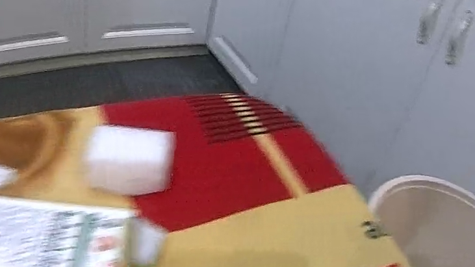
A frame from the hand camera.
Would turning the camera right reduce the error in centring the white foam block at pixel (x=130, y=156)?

no

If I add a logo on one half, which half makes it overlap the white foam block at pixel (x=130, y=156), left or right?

left

